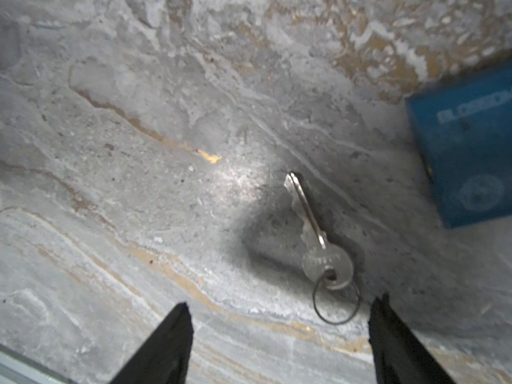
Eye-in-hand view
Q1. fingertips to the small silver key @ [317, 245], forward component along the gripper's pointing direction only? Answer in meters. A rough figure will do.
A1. The approach depth from the fingertips to the small silver key @ [317, 245] is about 0.02 meters.

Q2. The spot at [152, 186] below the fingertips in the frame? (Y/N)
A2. N.

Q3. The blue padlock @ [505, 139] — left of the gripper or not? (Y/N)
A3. N

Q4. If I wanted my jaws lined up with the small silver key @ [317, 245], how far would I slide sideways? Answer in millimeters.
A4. With respect to the gripper tips, the lateral displacement of the small silver key @ [317, 245] is 15 millimeters to the right.

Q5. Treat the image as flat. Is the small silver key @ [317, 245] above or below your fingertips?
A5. In the image, the small silver key @ [317, 245] is above the fingertips.

